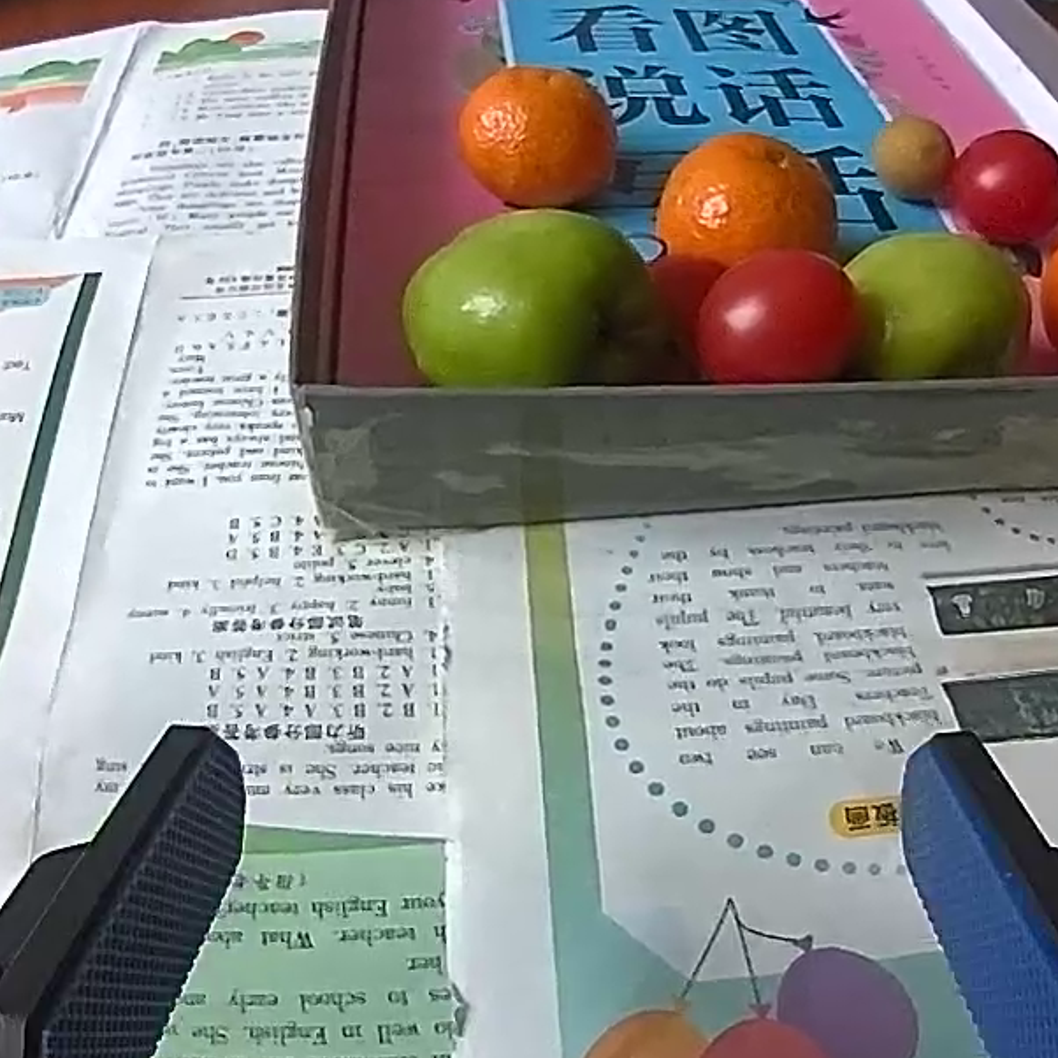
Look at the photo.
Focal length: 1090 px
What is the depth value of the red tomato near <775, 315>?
I'd estimate 19.1 centimeters.
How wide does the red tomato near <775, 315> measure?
It measures about 2.9 centimeters.
